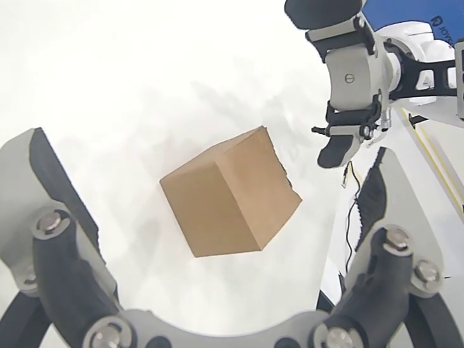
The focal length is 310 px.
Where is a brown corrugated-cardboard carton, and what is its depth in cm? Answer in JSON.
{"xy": [231, 199], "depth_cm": 23.3}
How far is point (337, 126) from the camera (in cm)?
27.8
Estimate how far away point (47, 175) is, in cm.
8.5
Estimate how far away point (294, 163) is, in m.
0.46
